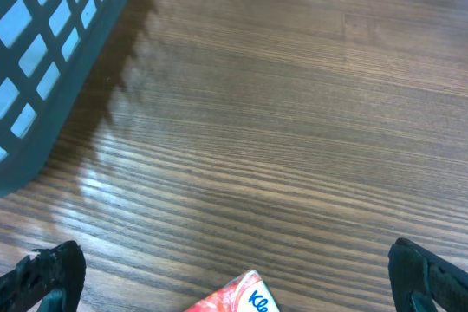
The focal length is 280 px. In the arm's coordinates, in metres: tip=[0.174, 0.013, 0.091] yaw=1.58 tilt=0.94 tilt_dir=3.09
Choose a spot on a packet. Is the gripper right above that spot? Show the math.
Packet: at (243, 295)
Where the gripper would land: (229, 277)
Offset right in the picture ~ 0.008 m
Offset up in the picture ~ -0.010 m
Picture right, in the arm's axes = (cos(yaw), sin(yaw)) = (cos(1.58), sin(1.58)) = (-0.009, 1.000)
Picture up, in the arm's axes = (-sin(yaw), cos(yaw)) = (-1.000, -0.009)
Move = offset right * picture right + offset up * picture up = 0.008 * (-0.009, 1.000) + (-0.010) * (-1.000, -0.009) = (0.010, 0.008) m
Goal = tip + move = (0.174, 0.013) + (0.010, 0.008) = (0.184, 0.021) m
Length of the move = sqrt(0.010**2 + 0.008**2) = 0.013 m
Lined up (within 0.02 m)? 0.013 < 0.02, so yes
